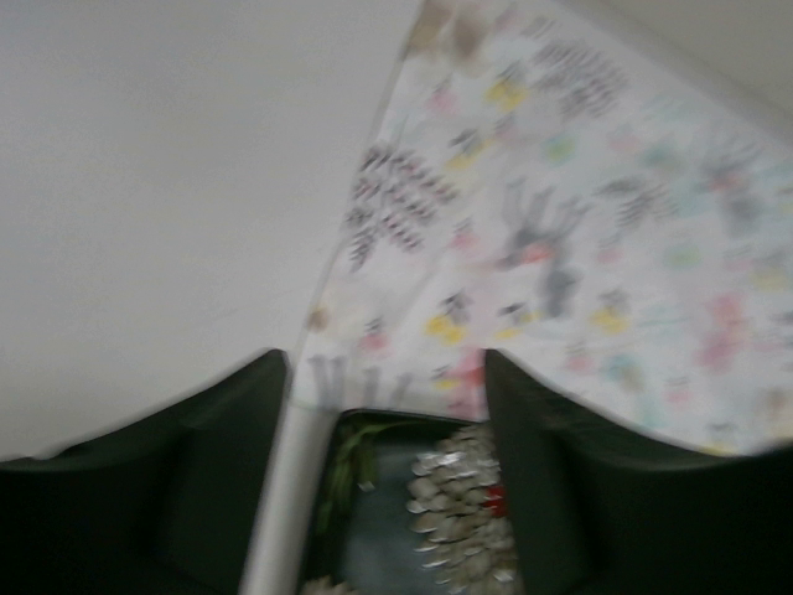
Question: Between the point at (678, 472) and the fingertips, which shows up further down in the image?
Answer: The point at (678, 472)

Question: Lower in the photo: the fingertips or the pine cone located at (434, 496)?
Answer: The pine cone located at (434, 496)

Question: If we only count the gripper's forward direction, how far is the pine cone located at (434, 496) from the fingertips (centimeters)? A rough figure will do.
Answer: About 3 centimeters

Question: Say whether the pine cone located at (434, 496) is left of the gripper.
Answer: No

